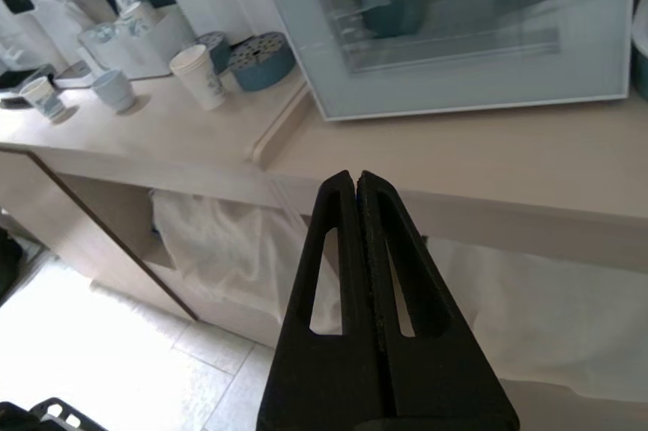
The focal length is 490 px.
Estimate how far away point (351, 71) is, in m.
0.634
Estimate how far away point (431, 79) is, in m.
0.597
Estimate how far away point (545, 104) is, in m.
0.561
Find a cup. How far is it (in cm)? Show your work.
Position in the image: (192, 67)
Endpoints: (184, 49), (214, 109)
Size in the image = √((214 − 184)² + (109 − 49)²) = 67 px
Actual size ≈ 11.6 cm
Depth = focal length × actual size / size in the image = 490 × 11.6 / 67 = 84.8 cm
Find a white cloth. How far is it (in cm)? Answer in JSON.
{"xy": [601, 331], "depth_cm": 72.5}
